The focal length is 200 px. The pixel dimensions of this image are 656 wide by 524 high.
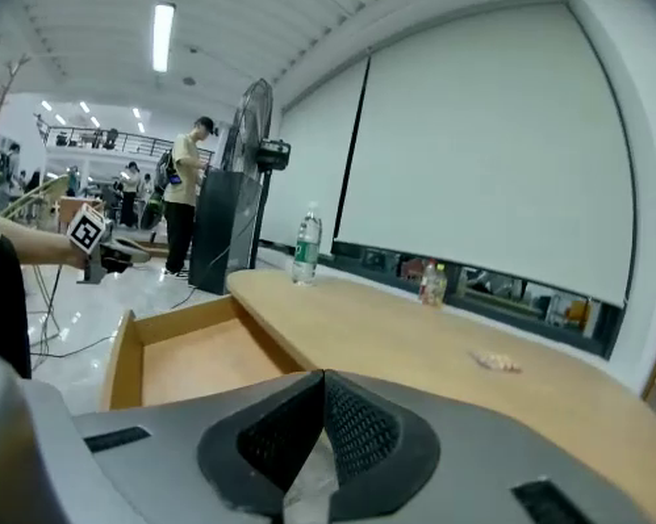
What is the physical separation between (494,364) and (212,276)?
72.44 inches

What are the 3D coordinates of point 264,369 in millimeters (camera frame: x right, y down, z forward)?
(-108, 182, 301)

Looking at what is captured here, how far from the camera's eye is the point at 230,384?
260 mm

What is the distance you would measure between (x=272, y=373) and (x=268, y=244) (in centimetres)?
250.1

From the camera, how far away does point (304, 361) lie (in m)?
0.19

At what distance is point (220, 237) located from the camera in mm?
1547

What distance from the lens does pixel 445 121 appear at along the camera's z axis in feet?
3.14

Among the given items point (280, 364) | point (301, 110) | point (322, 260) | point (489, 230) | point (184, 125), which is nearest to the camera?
point (280, 364)

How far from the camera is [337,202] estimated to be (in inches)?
63.26

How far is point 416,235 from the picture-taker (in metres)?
1.08

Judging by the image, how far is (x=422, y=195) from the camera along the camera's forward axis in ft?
3.49

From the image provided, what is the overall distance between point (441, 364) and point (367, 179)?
139.1cm

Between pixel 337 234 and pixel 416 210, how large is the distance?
2.165 ft

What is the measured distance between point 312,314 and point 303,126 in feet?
8.40

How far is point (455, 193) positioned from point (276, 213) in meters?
2.01

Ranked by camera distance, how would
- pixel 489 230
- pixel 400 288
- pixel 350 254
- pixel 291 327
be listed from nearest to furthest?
pixel 291 327 → pixel 489 230 → pixel 400 288 → pixel 350 254

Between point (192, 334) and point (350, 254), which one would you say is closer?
point (192, 334)

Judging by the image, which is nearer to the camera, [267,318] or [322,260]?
[267,318]

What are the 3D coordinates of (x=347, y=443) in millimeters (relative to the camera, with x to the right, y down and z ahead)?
(10, 88, 74)

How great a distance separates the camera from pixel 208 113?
2.90 metres

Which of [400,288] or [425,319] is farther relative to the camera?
[400,288]

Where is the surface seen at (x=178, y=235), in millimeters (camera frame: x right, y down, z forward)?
(-1440, -273, 1653)

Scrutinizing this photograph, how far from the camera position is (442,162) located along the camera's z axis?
3.207 ft
